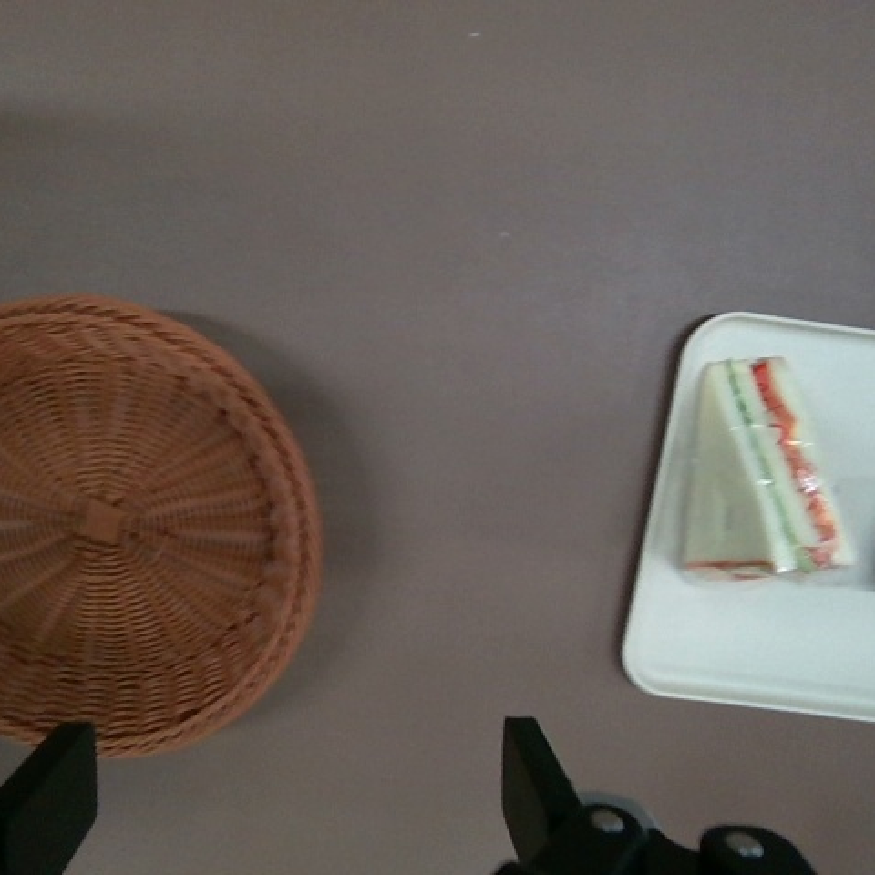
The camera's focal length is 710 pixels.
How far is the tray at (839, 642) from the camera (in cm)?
49.3
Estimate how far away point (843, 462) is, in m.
0.470
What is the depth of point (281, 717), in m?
0.506
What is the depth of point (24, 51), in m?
0.435
